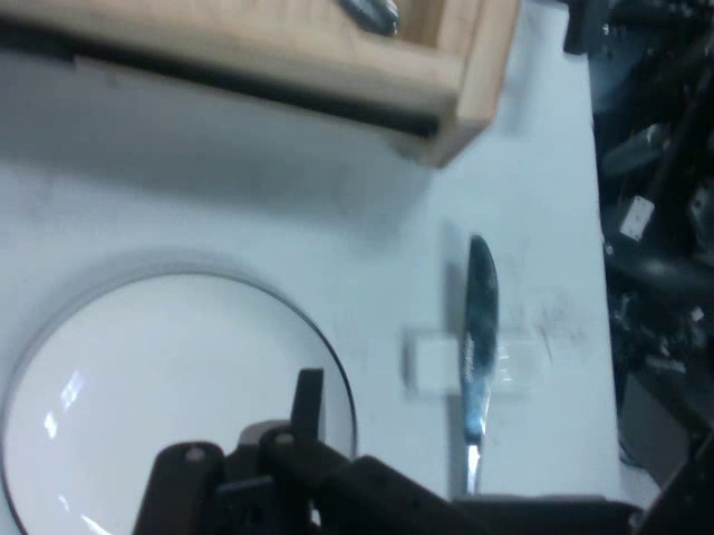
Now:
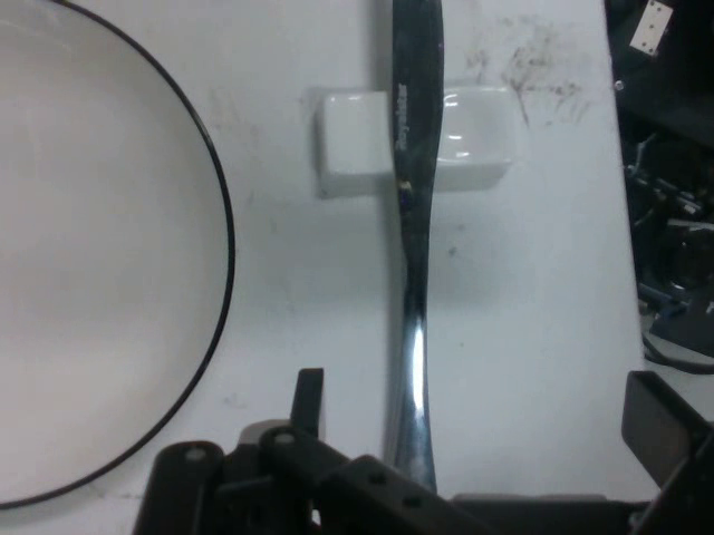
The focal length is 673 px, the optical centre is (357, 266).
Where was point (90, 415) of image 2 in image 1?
out of view
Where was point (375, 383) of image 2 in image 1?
hidden
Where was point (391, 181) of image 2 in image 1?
[457, 392]
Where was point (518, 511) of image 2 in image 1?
on the gripper
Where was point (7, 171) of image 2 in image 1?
[198, 374]
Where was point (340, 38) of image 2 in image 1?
[426, 292]
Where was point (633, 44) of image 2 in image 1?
[622, 231]
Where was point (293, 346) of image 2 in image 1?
hidden
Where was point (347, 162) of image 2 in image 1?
[429, 384]
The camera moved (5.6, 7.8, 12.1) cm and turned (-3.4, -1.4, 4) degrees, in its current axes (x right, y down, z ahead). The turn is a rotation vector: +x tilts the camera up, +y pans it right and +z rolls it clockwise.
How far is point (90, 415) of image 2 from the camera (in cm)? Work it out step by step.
Same point in image 1: out of view, so can't triangulate
Depth ≈ 25.5 cm
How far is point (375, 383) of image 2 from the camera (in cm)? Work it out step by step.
Same point in image 1: hidden, so can't triangulate
Depth ≈ 26.4 cm
